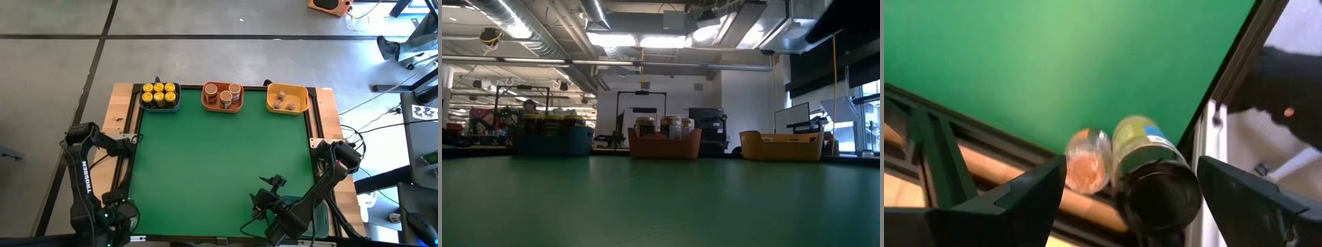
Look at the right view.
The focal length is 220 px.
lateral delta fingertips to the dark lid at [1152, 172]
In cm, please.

Close to 1.4cm to the right.

